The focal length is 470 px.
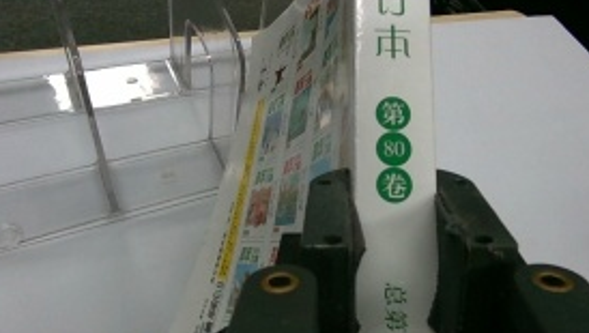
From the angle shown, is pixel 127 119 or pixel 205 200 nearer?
pixel 205 200

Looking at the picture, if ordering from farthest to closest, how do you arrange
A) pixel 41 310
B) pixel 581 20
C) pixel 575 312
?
pixel 581 20 > pixel 41 310 > pixel 575 312

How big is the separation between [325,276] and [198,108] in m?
0.332

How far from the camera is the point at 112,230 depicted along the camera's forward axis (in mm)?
318

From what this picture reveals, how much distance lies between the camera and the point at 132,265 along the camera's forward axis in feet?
1.003

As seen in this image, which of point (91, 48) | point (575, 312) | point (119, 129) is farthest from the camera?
point (91, 48)

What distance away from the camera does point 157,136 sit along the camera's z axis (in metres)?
0.368

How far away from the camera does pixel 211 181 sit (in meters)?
0.351

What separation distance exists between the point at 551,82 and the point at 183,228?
0.434 m

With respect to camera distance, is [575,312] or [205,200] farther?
[205,200]

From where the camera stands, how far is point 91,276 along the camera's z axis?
29.7 centimetres

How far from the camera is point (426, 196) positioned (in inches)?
3.81

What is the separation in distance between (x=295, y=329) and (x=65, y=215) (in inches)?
11.64

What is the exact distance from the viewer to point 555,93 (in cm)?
49.7

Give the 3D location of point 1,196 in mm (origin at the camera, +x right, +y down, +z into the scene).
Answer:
(-186, 19, 319)

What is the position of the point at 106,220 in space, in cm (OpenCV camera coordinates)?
(-12.2, 3.5, 32.0)

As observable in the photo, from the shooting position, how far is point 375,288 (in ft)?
0.298

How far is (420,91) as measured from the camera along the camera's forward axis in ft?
0.354

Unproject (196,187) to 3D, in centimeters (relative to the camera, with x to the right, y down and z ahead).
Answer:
(-6.9, 1.6, 34.5)

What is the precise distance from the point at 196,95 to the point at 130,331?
19.7 centimetres

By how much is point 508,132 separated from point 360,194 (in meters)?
0.406

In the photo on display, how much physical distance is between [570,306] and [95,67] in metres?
0.406

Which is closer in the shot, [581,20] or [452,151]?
[452,151]
